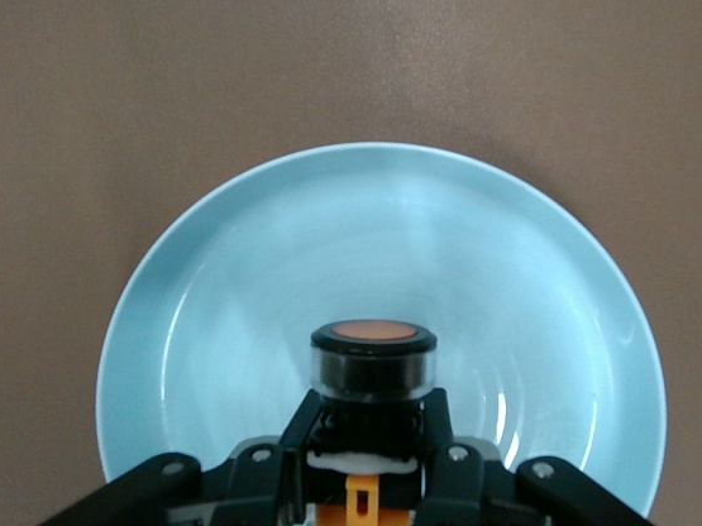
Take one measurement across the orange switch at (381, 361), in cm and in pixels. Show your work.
True span: about 3.2 cm
Endpoints: (313, 361), (434, 361)
Span in the image = 434 - 313 = 121 px
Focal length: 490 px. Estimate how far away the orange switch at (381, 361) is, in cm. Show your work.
Distance from the camera = focal length * true span / span in the image = 490 * 3.2 / 121 = 13.0 cm
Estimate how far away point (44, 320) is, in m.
0.176
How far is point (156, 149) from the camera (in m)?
0.168
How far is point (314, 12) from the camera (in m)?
0.161
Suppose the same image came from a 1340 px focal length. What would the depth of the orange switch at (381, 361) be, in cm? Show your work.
Distance from the camera = focal length * true span / span in the image = 1340 * 3.2 / 121 = 35.4 cm
